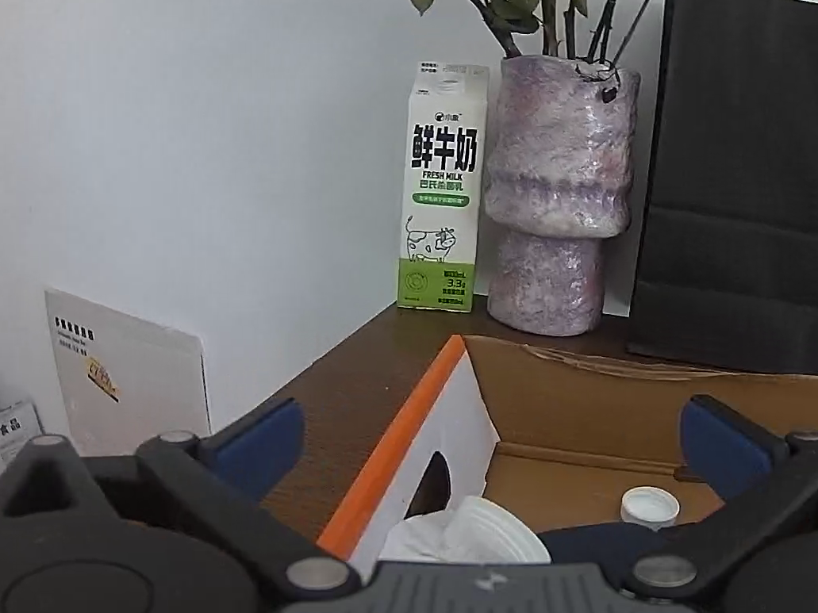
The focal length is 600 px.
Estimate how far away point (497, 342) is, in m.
0.325
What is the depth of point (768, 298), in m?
0.472
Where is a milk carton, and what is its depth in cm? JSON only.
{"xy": [451, 94], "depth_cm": 52.8}
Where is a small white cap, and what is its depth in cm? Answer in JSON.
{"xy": [646, 506], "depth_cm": 27.8}
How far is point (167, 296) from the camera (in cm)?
79.0
